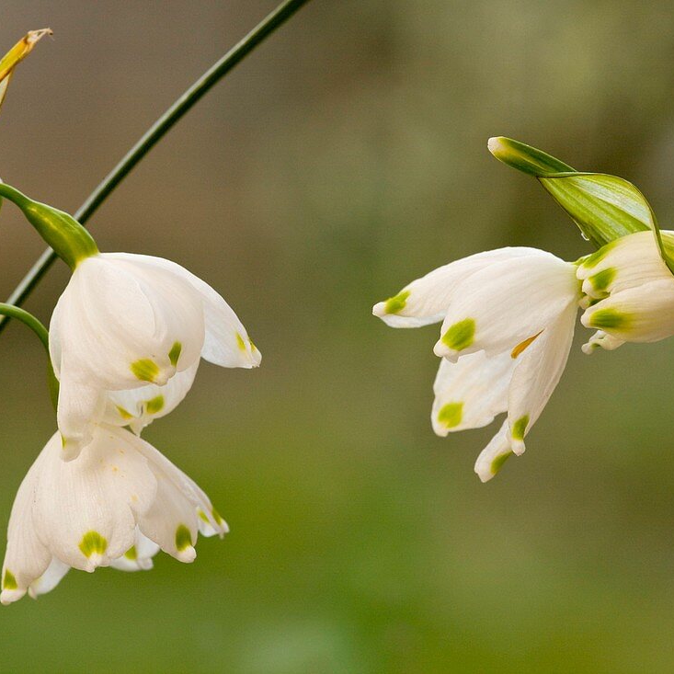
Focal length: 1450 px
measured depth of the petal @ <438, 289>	14cm
